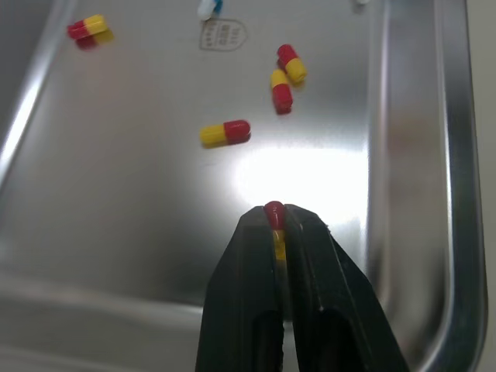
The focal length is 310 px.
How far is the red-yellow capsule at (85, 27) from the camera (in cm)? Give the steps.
Physical size ≈ 2.0 cm
Edge pixels: (68, 34), (104, 21)
Size in pixels = sqrt((104 - 68)^2 + (34 - 21)^2) = 38 px
Distance = focal length * physical size / size in pixels = 310 * 2.0 / 38 = 16.3 cm
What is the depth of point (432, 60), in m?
0.115
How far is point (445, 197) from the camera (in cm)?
10.0
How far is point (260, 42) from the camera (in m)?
0.150
